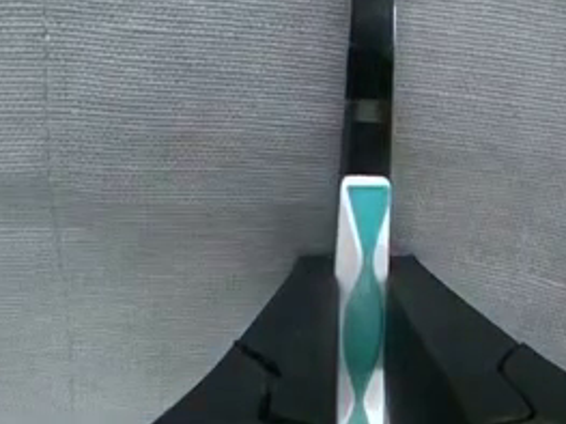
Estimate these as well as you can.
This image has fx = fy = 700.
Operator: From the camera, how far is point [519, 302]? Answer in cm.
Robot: 10 cm.
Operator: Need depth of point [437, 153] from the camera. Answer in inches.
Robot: 4 in.
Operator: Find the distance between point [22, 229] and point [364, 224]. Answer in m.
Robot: 0.05 m.
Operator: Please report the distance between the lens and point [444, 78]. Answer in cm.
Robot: 9 cm.
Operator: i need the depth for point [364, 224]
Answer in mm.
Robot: 94 mm.
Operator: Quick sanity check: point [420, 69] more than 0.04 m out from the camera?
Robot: Yes.
